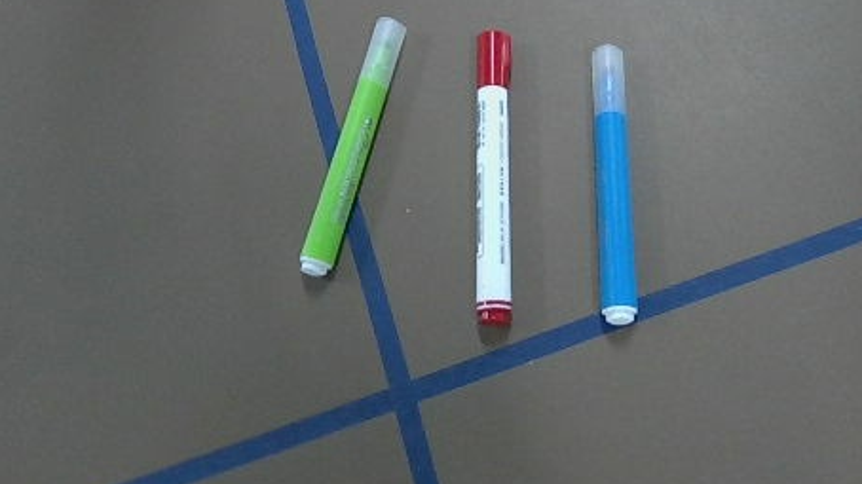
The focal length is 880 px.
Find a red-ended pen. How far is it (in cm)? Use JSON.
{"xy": [490, 177], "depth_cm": 40.3}
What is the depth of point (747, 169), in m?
0.40
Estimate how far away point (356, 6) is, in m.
0.46
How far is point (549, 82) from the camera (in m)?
0.43
